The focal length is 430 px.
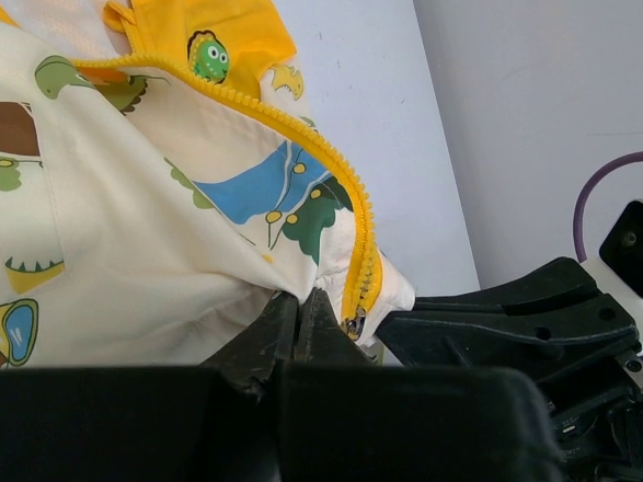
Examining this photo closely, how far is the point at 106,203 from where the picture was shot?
0.174 m

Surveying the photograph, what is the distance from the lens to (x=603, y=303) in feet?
0.674

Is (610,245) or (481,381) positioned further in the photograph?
(610,245)

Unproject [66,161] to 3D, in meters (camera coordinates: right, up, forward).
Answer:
(-0.103, 0.032, 0.173)

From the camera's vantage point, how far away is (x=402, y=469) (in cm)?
2.9

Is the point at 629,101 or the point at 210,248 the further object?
the point at 629,101

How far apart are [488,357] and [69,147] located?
0.676ft

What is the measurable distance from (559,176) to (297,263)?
641 mm

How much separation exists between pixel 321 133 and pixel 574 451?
35.0cm

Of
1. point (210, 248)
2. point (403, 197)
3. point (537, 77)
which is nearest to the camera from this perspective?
point (210, 248)

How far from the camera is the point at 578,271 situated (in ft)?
0.741

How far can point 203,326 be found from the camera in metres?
0.173

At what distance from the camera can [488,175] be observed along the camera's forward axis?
0.732 m

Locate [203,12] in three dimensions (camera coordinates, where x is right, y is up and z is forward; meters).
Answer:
(-0.087, 0.168, 0.318)

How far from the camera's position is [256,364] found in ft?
0.267

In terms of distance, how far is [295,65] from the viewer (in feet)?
1.248

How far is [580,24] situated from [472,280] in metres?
0.402
